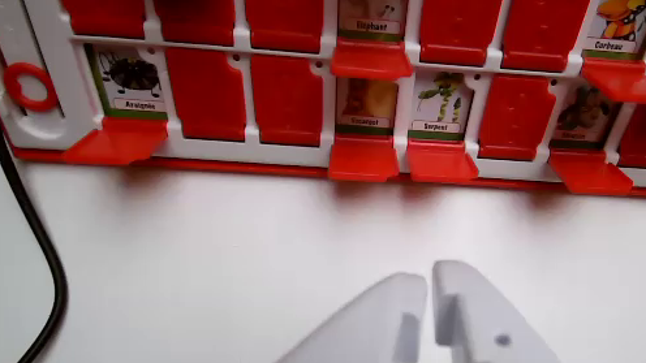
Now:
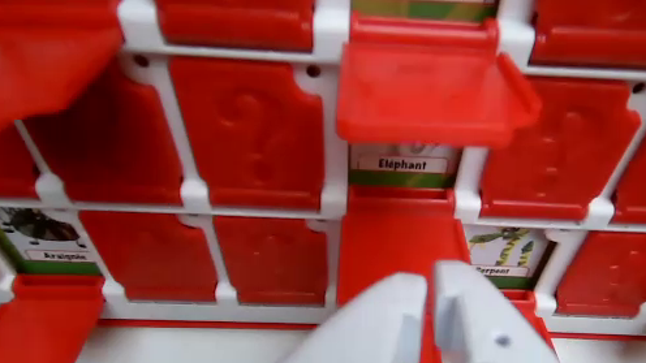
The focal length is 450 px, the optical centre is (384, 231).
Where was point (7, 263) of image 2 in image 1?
[100, 104]
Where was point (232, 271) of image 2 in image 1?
[257, 109]
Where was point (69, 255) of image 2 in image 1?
[143, 104]
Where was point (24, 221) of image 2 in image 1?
[118, 71]
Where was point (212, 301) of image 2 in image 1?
[242, 139]
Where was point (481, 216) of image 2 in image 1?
[421, 59]
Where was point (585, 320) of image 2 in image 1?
[501, 163]
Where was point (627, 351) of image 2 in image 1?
[537, 203]
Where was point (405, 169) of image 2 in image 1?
[373, 30]
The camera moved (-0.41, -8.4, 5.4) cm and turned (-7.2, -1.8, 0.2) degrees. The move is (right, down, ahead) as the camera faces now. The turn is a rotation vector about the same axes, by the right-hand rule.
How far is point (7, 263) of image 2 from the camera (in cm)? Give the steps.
Same point in image 1: (100, 104)
Lens distortion: small
Without the rotation = (100, 104) rotated by (7.2, 1.8, -0.2) degrees = (107, 45)
Parallax in y = 45 - 263 = -218 px
Pixels from centre = 45 - 231 = -186 px
Depth = (focal length * move down - pixels from centre * move ahead) / parallax = (450 * (-8.4) - (-186) * 5.4) / (-218) = (-3780 - (-1004.4)) / (-218) = -2775.6 / (-218) = 12.7 cm
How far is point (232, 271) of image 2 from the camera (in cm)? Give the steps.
Same point in image 1: (257, 109)
Lens distortion: small
Without the rotation = (257, 109) rotated by (7.2, 1.8, -0.2) degrees = (266, 48)
Parallax in y = 48 - 271 = -223 px
Pixels from centre = 48 - 231 = -183 px
Depth = (focal length * move down - pixels from centre * move ahead) / parallax = (450 * (-8.4) - (-183) * 5.4) / (-223) = (-3780 - (-988.2)) / (-223) = -2791.8 / (-223) = 12.5 cm
